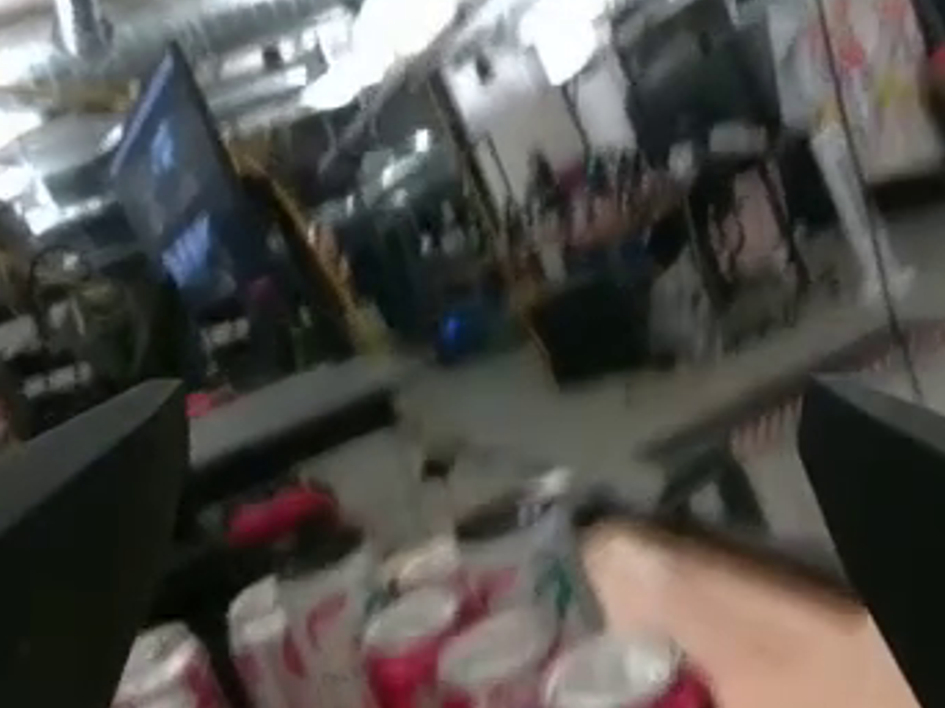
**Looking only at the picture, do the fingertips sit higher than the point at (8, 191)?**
No.

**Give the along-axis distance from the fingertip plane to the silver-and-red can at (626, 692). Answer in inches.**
Roughly 5.8 inches.

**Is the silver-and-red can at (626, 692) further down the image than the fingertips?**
Yes.

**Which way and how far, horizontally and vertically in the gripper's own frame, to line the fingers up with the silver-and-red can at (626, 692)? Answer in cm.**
Right 6.3 centimetres; down 20.0 centimetres.

